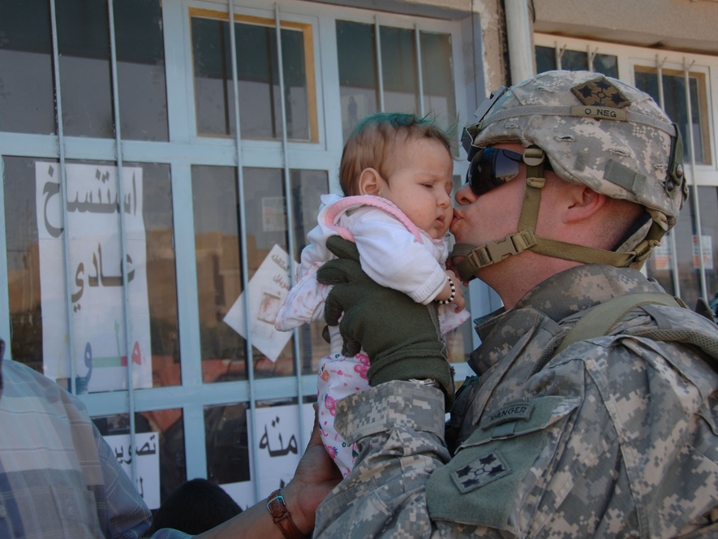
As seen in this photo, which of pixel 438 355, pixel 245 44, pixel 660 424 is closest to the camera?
pixel 660 424

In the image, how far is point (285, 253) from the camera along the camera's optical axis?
3.85 meters

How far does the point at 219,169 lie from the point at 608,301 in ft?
8.37

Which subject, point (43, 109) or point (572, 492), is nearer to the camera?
point (572, 492)

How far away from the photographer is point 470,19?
164 inches

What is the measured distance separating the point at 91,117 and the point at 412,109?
1794 millimetres

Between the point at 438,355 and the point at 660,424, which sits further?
the point at 438,355

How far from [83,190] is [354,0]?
1793 millimetres

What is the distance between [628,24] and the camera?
446cm

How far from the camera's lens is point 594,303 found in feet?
5.60

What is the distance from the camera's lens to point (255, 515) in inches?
75.0

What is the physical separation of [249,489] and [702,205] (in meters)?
3.73

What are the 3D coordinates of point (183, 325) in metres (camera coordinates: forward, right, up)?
(3.54, -0.87, -0.28)

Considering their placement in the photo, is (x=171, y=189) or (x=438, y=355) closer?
(x=438, y=355)

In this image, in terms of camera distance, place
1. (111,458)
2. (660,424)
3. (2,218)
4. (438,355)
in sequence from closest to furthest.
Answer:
(660,424) < (438,355) < (111,458) < (2,218)

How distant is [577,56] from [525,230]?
3.27 m

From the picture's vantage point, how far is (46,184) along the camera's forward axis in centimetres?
335

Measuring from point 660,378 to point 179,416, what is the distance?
8.76ft

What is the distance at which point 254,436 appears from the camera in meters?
3.63

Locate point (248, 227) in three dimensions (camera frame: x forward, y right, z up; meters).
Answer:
(3.78, -0.59, 0.22)

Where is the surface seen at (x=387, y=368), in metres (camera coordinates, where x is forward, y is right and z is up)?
(1.62, 0.06, -0.22)

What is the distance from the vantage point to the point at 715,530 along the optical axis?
4.30 feet

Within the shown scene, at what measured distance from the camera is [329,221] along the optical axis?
1994 mm
